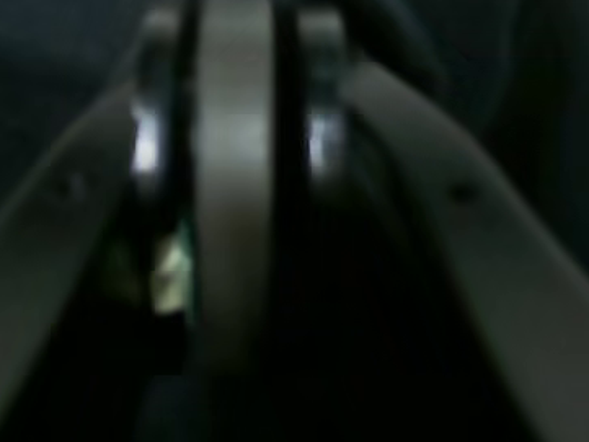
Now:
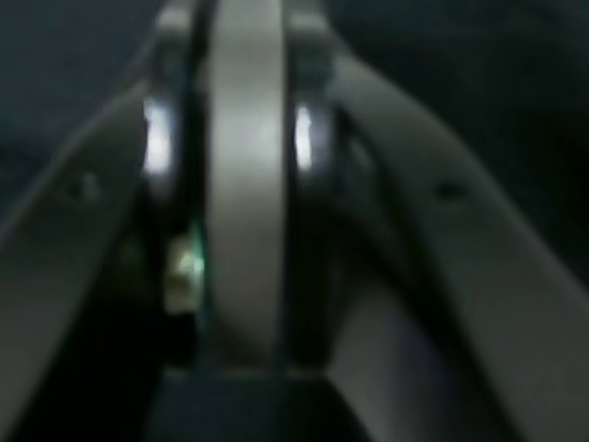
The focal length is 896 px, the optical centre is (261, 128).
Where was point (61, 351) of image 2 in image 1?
on the gripper
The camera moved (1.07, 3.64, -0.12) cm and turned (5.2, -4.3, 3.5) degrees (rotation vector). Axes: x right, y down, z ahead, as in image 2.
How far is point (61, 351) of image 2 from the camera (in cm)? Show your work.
Match in image 1: it moves with the camera, so can't triangulate
Depth by eye ≈ 6.8 cm
